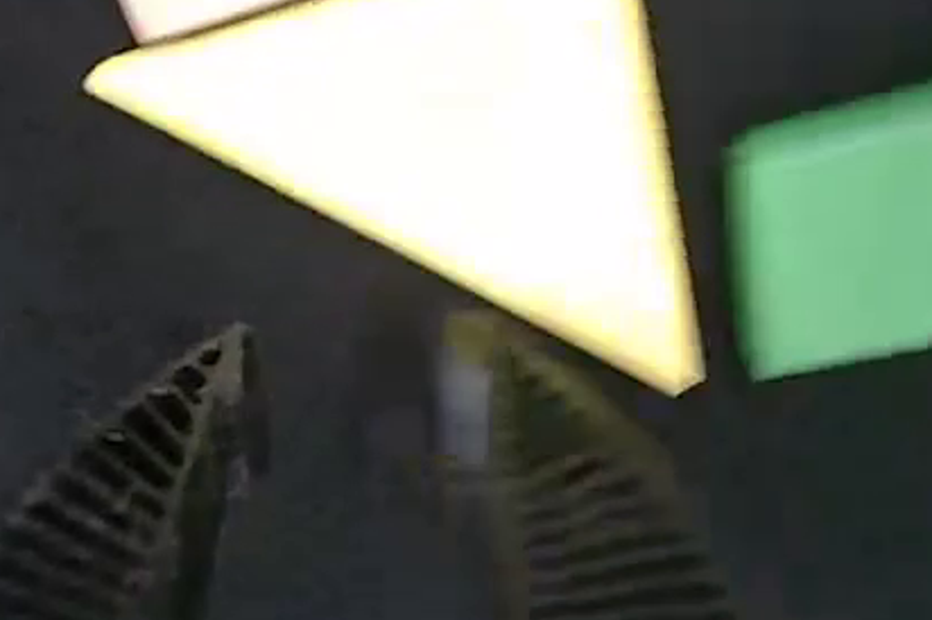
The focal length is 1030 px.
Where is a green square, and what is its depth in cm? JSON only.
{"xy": [892, 250], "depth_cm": 14.3}
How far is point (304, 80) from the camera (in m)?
0.143
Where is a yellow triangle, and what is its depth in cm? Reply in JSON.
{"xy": [462, 159], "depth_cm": 14.8}
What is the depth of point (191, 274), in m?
0.159
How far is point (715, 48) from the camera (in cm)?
14.0
